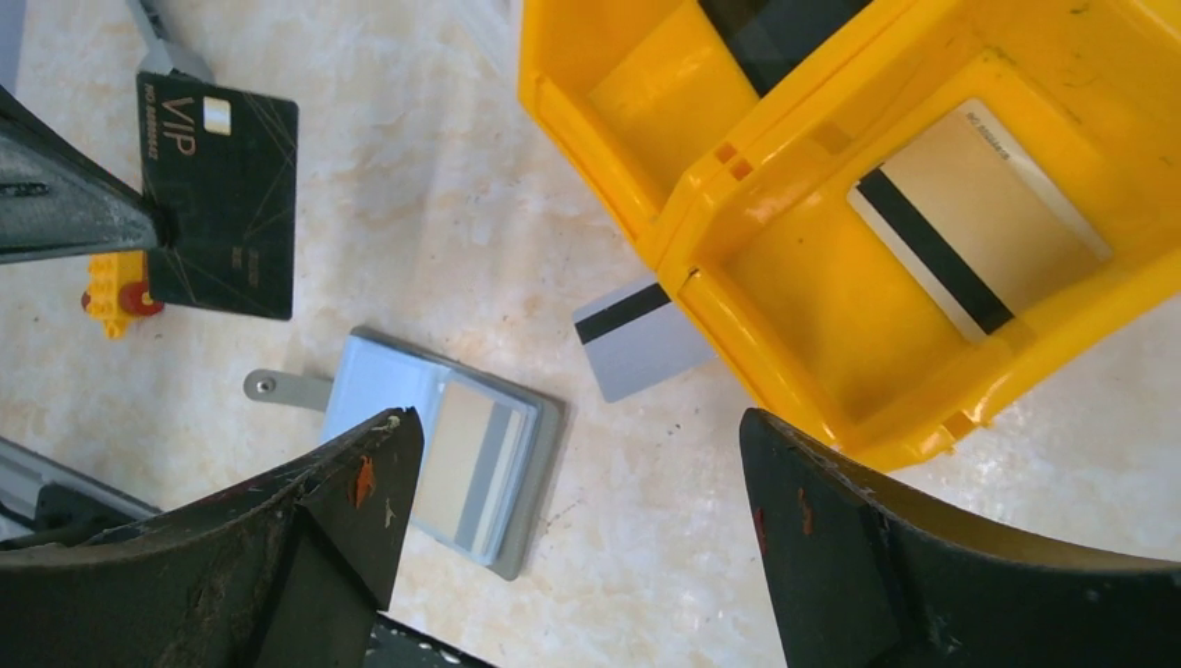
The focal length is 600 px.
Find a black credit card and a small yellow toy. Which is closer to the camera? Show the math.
Black credit card: pixel (219, 132), depth ≈ 21.2 cm
Small yellow toy: pixel (116, 299), depth ≈ 44.7 cm
Compare the depths: 21.2 < 44.7
Closer to the camera: black credit card
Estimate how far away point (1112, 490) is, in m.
0.24
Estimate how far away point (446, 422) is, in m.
0.35
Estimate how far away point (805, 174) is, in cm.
25.3
